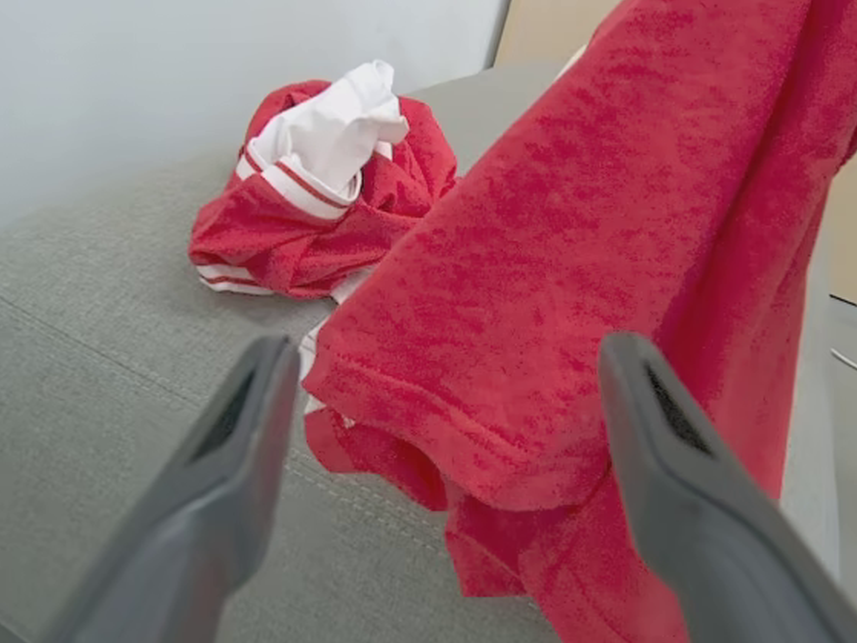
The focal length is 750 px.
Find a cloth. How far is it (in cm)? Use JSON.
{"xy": [344, 175], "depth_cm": 41.9}
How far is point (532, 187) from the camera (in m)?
0.209
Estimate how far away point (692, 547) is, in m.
0.076
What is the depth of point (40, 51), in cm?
67.8
